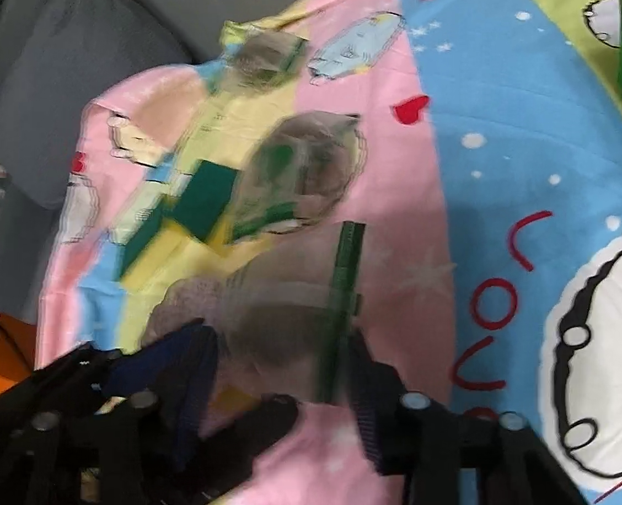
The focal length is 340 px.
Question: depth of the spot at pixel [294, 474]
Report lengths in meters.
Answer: 0.150 m.

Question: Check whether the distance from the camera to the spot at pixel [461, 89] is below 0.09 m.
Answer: No.

